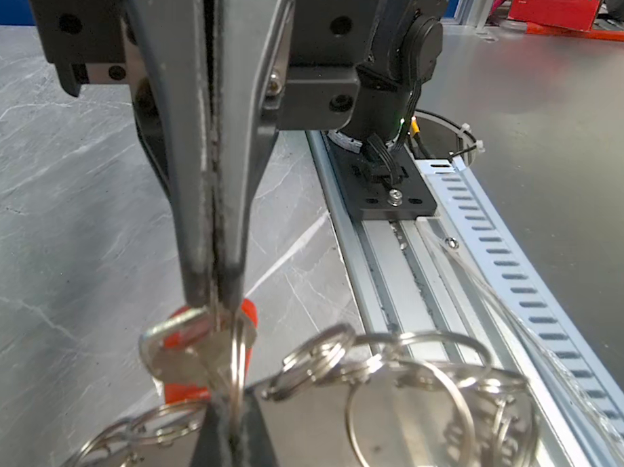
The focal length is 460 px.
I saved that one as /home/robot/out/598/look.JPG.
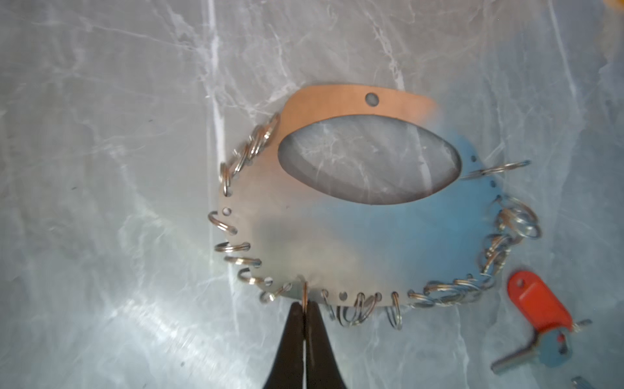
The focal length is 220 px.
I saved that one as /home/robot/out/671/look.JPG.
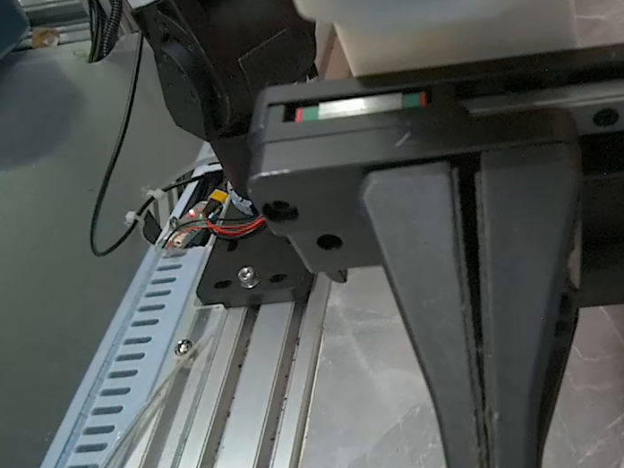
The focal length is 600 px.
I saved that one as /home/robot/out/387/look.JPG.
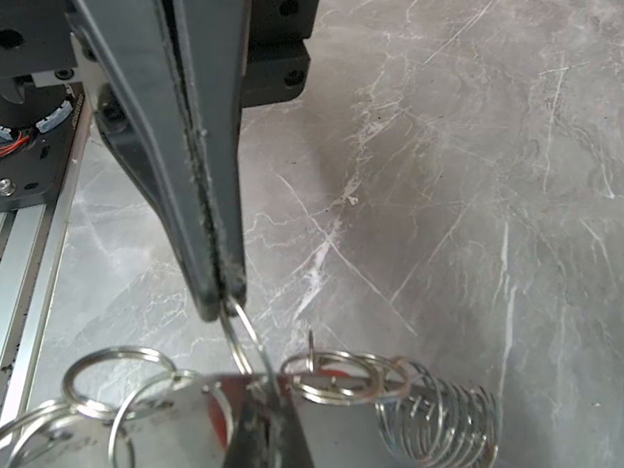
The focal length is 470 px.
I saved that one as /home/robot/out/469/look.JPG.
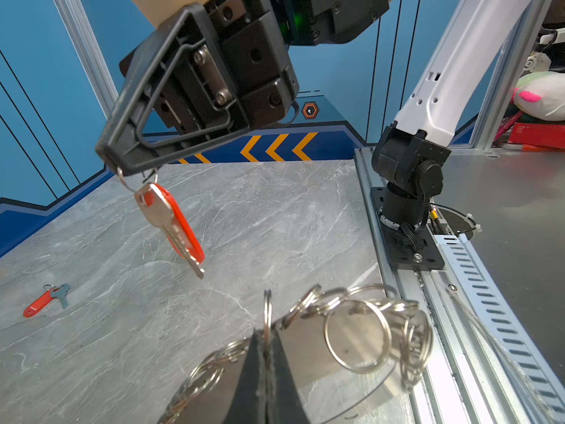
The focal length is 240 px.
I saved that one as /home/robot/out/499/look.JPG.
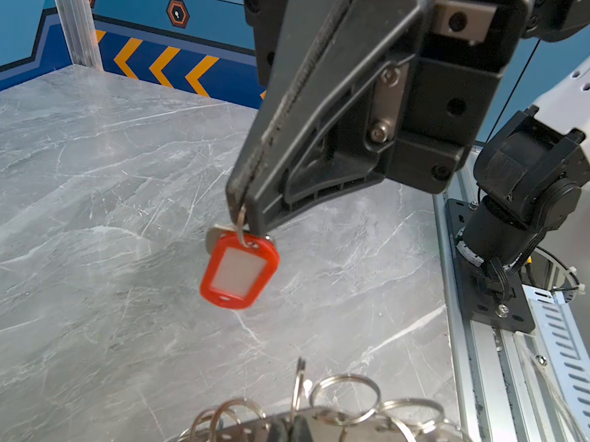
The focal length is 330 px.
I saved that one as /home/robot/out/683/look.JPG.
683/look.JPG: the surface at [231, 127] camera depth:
22 in.
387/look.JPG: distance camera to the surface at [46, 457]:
14 in.
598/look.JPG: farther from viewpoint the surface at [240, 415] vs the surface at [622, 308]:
The surface at [622, 308].
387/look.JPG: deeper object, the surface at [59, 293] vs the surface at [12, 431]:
The surface at [59, 293].
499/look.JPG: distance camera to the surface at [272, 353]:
3 in.
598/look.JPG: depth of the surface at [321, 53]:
6 in.
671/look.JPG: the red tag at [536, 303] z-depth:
5 in.
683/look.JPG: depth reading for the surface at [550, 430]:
10 in.
